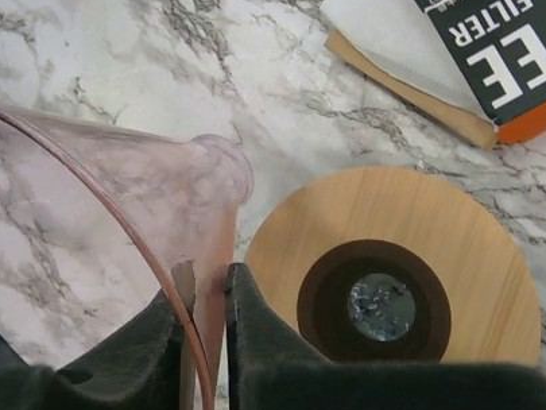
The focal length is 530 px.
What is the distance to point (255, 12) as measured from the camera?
35.7cm

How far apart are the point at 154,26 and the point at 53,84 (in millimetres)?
106

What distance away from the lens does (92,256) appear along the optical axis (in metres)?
0.404

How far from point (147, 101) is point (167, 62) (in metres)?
0.032

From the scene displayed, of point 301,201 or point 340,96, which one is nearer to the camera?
point 301,201

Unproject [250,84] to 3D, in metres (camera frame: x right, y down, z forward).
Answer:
(-0.016, -0.081, 0.356)

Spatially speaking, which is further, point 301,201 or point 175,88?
point 175,88

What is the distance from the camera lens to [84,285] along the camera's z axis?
0.407 meters

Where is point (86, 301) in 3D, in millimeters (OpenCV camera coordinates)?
(-146, 76, 405)

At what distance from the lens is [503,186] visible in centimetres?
29.6

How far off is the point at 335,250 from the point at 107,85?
26.5cm

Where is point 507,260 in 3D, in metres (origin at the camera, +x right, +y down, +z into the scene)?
(0.084, 0.020, 0.196)

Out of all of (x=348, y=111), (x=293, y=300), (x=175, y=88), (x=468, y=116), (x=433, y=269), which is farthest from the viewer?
(x=175, y=88)

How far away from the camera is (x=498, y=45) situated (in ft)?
0.818

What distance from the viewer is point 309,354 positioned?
0.277ft

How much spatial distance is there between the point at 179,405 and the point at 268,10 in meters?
0.309

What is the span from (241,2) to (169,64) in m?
0.069

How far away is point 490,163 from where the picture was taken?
299mm

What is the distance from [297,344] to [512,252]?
0.442 ft

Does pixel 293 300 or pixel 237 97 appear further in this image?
pixel 237 97

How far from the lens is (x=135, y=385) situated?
0.215 ft

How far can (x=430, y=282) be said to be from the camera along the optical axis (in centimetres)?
20.5

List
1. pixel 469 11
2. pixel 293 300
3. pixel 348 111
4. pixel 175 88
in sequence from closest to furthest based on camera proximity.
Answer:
pixel 293 300, pixel 469 11, pixel 348 111, pixel 175 88
